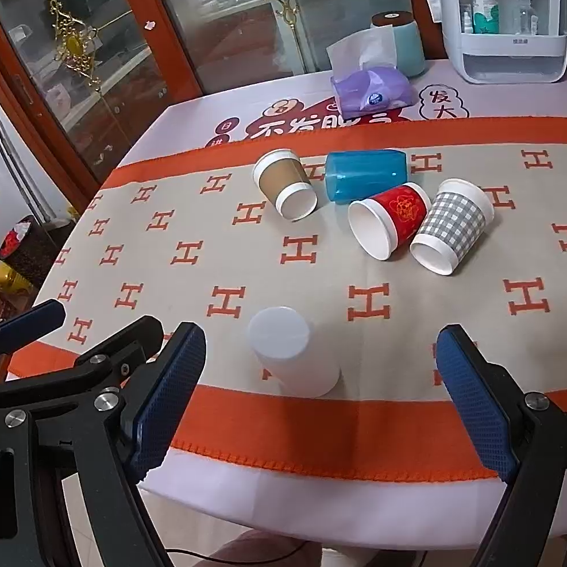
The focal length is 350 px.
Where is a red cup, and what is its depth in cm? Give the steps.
Position in the image: (386, 220)
Endpoints: (382, 192), (401, 244)
Size in the image = √((401 − 382)² + (244 − 192)²) = 55 px
Real size ≈ 6.3 cm
Distance from the camera = focal length × real size / size in the image = 350 × 6.3 / 55 = 40.1 cm
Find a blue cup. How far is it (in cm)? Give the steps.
Position in the image: (354, 176)
Endpoints: (325, 178), (407, 174)
Size in the image = √((407 − 325)² + (178 − 174)²) = 82 px
Real size ≈ 10.8 cm
Distance from the camera = focal length × real size / size in the image = 350 × 10.8 / 82 = 46.1 cm
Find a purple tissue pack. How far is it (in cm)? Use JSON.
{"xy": [373, 90], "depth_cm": 61.6}
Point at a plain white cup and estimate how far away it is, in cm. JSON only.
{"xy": [306, 367], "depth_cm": 28.8}
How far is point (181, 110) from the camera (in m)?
0.915
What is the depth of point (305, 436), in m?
0.309
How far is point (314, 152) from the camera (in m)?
0.604
